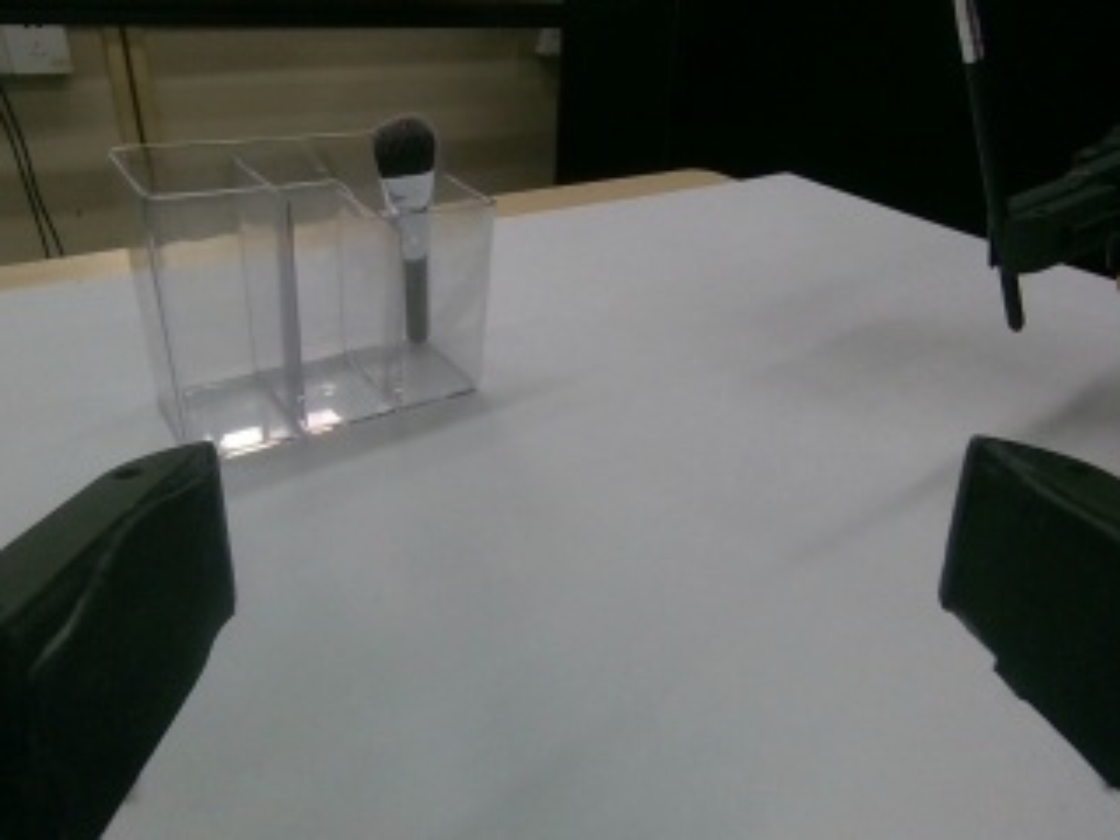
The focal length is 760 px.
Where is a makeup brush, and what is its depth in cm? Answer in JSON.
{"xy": [404, 145], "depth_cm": 24.9}
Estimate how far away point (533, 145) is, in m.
1.93
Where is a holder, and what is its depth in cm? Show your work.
Location: (306, 337)
Edges: (293, 139), (348, 420)
Size in pixels = sqrt((348 - 293)^2 + (420 - 139)^2) = 286 px
True size: about 11.2 cm
Distance = focal length * true size / size in pixels = 760 * 11.2 / 286 = 29.8 cm
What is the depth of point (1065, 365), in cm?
41.1
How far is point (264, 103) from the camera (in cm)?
145.3
